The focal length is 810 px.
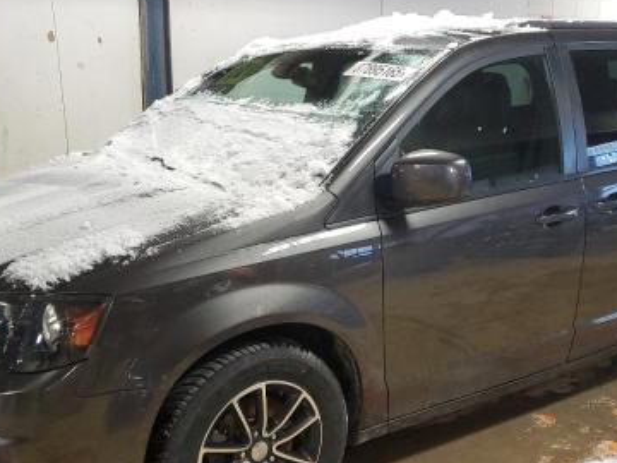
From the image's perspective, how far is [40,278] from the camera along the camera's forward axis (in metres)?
2.26

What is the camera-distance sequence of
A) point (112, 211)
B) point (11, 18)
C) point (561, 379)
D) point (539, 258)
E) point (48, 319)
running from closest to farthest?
point (48, 319) < point (112, 211) < point (539, 258) < point (561, 379) < point (11, 18)

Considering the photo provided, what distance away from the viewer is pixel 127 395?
2.25 m

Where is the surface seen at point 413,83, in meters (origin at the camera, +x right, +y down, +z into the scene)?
(0.37, -0.52, 2.88)

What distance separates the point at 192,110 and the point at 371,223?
4.10ft

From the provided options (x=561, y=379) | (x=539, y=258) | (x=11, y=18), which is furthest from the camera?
(x=11, y=18)

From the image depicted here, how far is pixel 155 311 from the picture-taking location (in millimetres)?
2278

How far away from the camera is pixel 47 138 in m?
7.30

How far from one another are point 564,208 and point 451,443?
43.0 inches

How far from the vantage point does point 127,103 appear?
763cm

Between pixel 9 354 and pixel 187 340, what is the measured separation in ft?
1.56

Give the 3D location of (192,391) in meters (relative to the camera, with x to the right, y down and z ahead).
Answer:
(-0.34, 0.47, 2.36)

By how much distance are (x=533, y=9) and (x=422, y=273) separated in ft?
27.2

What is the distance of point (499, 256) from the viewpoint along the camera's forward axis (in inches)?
117

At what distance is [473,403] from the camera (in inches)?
122

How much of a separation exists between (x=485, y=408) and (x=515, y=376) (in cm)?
57

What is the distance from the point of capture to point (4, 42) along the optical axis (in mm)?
6944

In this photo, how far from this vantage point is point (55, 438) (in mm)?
2192

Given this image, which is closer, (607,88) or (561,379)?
(607,88)

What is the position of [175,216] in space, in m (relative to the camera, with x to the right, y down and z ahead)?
(-0.41, -0.04, 2.52)

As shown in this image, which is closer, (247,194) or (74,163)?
(247,194)

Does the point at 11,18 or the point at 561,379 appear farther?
the point at 11,18

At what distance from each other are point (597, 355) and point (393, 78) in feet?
5.13
